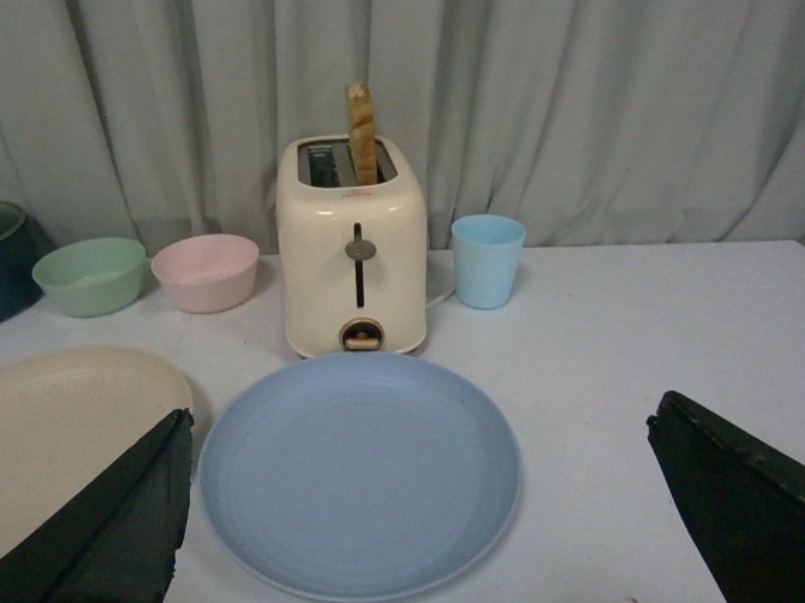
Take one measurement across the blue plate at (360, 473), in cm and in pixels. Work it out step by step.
Physical span: about 22.0 cm
Edge pixels: (199, 477), (519, 477)
Span in pixels = 519 - 199 = 320 px
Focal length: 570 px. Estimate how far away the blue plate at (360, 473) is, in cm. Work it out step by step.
Depth = focal length * physical span / span in pixels = 570 * 22.0 / 320 = 39.2 cm
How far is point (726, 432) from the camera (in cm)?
8.5
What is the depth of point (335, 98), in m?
0.606
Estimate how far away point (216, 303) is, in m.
0.606
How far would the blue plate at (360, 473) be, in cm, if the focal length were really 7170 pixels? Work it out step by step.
Depth = focal length * physical span / span in pixels = 7170 * 22.0 / 320 = 492.9 cm
